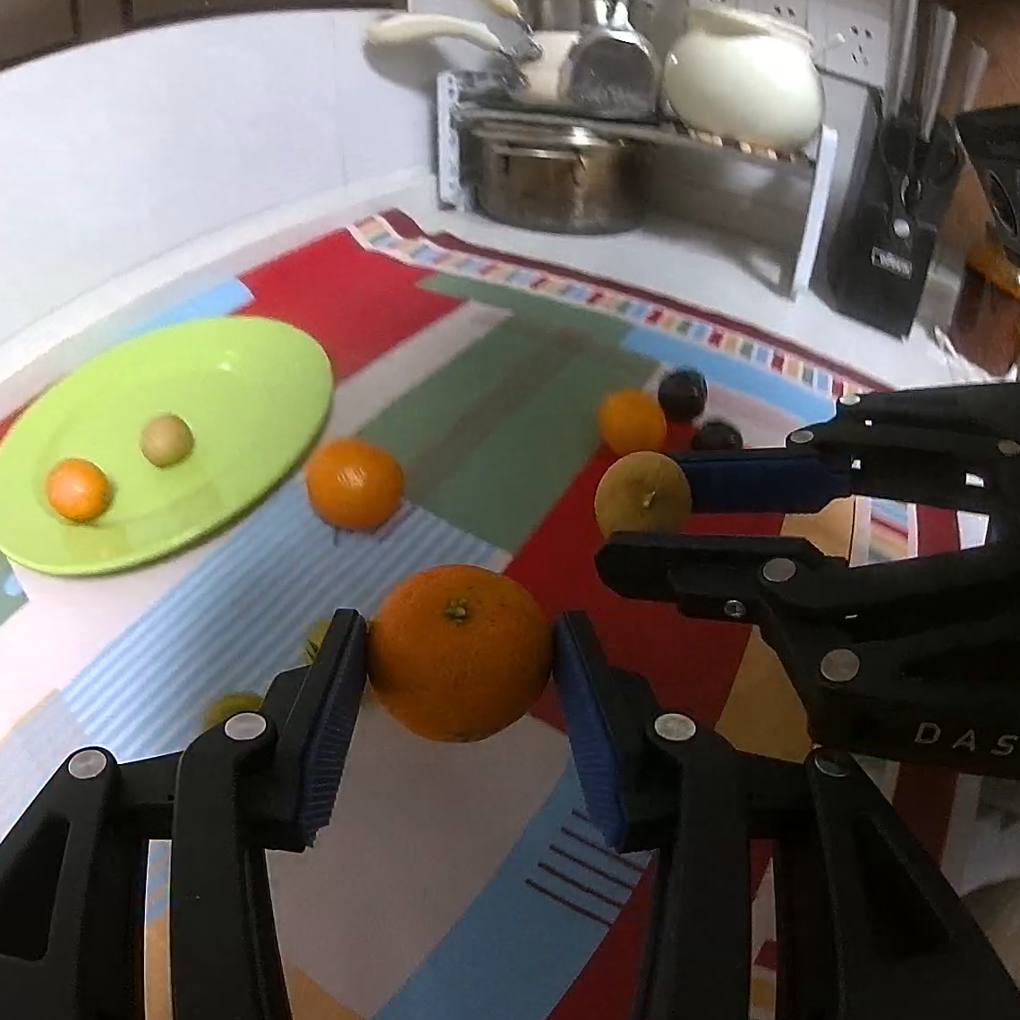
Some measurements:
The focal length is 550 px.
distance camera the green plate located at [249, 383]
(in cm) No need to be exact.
Around 30 centimeters.
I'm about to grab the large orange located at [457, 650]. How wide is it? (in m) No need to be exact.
Roughly 0.04 meters.
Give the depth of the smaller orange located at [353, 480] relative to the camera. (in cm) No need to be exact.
Roughly 21 centimeters.
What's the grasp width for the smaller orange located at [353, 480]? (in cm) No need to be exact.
4 centimeters or so.
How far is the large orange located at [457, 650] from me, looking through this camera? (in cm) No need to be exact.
10 centimeters or so.
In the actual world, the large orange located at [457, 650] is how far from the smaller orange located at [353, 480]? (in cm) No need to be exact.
~12 centimeters
